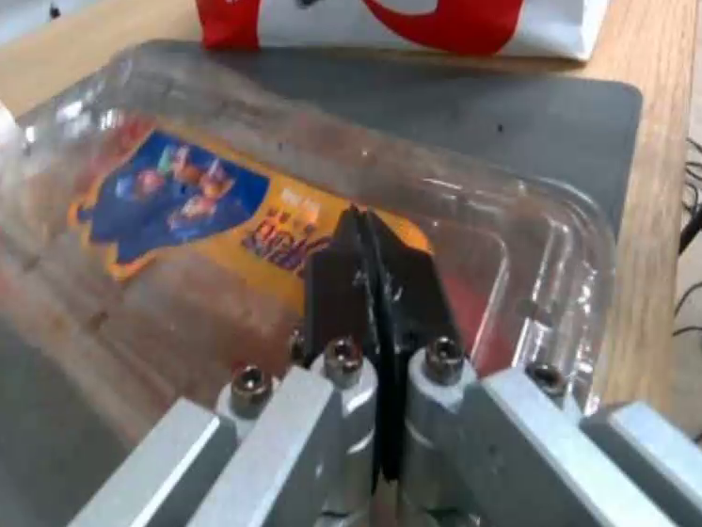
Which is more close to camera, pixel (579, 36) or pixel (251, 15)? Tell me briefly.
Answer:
Pixel (579, 36) is nearer.
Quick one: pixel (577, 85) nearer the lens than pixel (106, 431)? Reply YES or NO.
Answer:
NO.
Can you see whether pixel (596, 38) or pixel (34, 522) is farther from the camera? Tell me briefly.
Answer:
That's pixel (596, 38).
